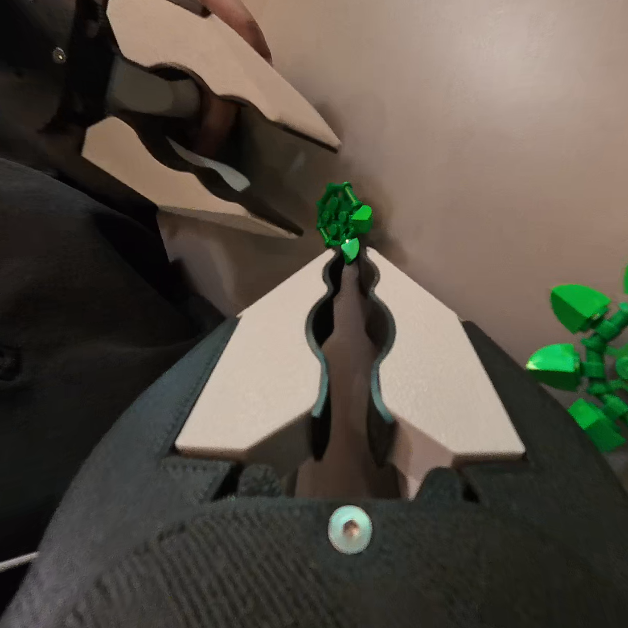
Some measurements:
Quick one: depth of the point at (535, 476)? It's roughly 0.059 metres from the lens.
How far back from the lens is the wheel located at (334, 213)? About 0.153 metres from the camera.
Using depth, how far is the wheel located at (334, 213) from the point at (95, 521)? I get 0.125 metres.
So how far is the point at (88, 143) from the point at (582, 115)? That's roughly 0.192 metres.
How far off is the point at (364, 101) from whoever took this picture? It's about 0.158 metres away.
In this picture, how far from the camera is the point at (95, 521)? About 0.061 metres from the camera.
